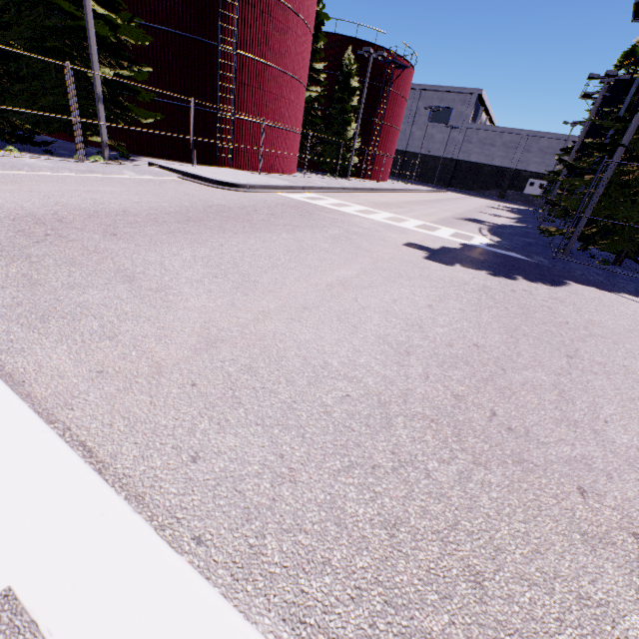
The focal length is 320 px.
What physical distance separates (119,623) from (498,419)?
311 centimetres

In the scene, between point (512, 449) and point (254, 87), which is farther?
point (254, 87)

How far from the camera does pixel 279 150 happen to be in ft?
74.7

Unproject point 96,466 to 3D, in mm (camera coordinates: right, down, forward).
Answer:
(-1401, 925, 2006)

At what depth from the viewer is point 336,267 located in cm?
647

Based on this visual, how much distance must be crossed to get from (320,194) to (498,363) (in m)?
15.7

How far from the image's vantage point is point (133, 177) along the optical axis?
1209cm

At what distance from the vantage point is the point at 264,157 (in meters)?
21.8

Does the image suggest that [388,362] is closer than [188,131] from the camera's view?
Yes

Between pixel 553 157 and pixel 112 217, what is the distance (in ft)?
221

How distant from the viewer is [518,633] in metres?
1.61

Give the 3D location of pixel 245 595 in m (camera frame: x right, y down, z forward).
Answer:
(-0.36, 1.35, 1.56)

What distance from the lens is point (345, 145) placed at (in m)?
32.0

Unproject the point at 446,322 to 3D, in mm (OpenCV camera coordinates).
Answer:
(1955, 54, 4906)

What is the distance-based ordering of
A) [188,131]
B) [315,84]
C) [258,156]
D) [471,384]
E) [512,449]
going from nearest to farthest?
[512,449] → [471,384] → [188,131] → [258,156] → [315,84]

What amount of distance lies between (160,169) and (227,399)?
1556 centimetres

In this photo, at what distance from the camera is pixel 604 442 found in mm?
3031

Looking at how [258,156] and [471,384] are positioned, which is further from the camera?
[258,156]

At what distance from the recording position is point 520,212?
1340 inches

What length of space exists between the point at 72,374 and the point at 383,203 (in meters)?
18.9

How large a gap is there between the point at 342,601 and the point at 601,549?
5.86 ft

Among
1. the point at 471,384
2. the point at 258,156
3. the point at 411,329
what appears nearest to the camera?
the point at 471,384

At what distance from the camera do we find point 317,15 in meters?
27.6
